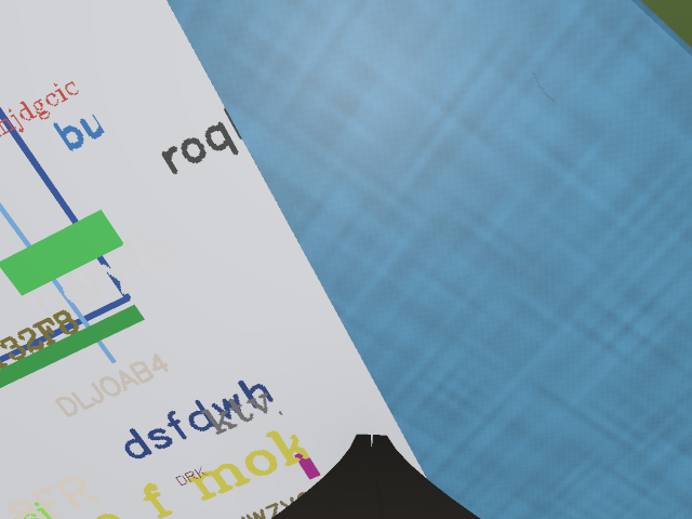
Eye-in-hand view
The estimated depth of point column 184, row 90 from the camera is 11 centimeters.
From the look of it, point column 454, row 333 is 13 centimeters from the camera.
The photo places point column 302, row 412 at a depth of 14 centimeters.
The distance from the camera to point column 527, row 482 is 15 centimeters.
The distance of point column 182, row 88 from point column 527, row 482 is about 14 centimeters.
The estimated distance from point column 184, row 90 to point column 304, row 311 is 6 centimeters.
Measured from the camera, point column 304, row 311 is 13 centimeters away.
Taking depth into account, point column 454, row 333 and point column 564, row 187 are 5 centimeters apart.
